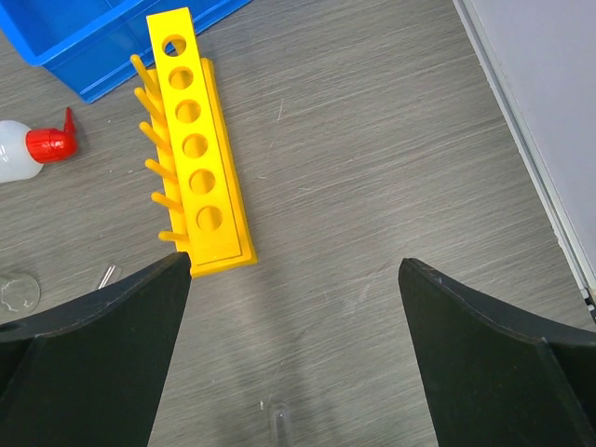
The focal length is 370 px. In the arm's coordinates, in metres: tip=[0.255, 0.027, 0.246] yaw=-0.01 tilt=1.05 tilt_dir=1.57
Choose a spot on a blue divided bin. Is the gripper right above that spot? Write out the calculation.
Blue divided bin: pixel (84, 41)
Going straight down, the gripper lands at: (302, 280)
Error right in the picture ≈ -0.198 m
Error up in the picture ≈ 0.211 m
Picture right, in the arm's axes = (cos(yaw), sin(yaw)) = (cos(-0.01), sin(-0.01)) = (1.000, -0.010)
Picture up, in the arm's axes = (-sin(yaw), cos(yaw)) = (0.010, 1.000)
Move = error right * picture right + error up * picture up = -0.198 * (1.000, -0.010) + 0.211 * (0.010, 1.000) = (-0.196, 0.213) m
New position = tip + move = (0.255, 0.027) + (-0.196, 0.213) = (0.059, 0.240) m
Distance to move = sqrt((-0.196)^2 + 0.213^2) = 0.289 m
Lined up (within 0.02 m)? 0.289 >= 0.02, so no
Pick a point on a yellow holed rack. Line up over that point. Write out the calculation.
Yellow holed rack: pixel (201, 199)
Going straight down, the gripper lands at: (302, 280)
Error right in the picture ≈ -0.081 m
Error up in the picture ≈ 0.062 m
Picture right, in the arm's axes = (cos(yaw), sin(yaw)) = (cos(-0.01), sin(-0.01)) = (1.000, -0.010)
Picture up, in the arm's axes = (-sin(yaw), cos(yaw)) = (0.010, 1.000)
Move = error right * picture right + error up * picture up = -0.081 * (1.000, -0.010) + 0.062 * (0.010, 1.000) = (-0.080, 0.063) m
New position = tip + move = (0.255, 0.027) + (-0.080, 0.063) = (0.175, 0.090) m
Distance to move = sqrt((-0.080)^2 + 0.063^2) = 0.102 m
Lined up before the move (within 0.02 m)? 0.102 >= 0.02, so no
